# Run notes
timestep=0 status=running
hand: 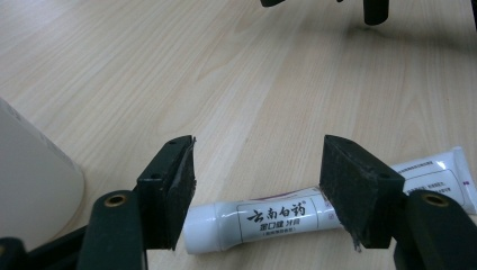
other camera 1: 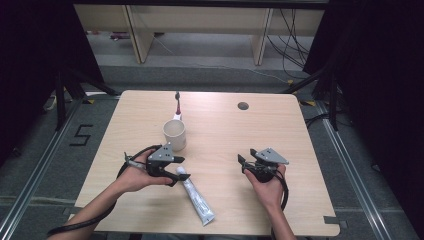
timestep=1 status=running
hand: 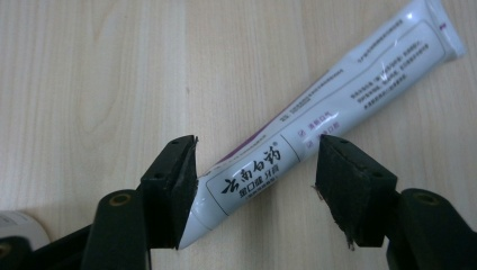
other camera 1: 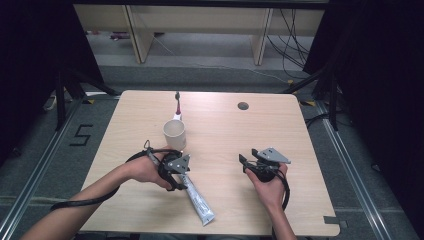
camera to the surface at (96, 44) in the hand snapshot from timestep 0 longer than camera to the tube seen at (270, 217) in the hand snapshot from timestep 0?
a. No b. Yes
b
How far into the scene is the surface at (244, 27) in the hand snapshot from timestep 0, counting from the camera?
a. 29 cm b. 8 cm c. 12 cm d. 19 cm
a
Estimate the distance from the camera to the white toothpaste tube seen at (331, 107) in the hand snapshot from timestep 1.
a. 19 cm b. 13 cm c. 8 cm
b
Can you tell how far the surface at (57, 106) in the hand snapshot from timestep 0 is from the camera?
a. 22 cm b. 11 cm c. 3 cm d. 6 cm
a
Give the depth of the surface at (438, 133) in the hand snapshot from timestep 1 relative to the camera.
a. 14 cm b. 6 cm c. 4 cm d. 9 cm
a
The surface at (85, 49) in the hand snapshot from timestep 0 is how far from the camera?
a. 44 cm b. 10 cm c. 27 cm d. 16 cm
c
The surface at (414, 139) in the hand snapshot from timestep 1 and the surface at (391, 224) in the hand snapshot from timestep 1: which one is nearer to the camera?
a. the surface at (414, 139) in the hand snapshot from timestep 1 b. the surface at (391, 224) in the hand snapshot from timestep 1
b
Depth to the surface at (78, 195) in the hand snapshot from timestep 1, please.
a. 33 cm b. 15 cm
b
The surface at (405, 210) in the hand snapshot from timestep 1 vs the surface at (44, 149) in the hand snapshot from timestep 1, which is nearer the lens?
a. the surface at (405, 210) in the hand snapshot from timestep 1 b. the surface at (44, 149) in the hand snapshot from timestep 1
a
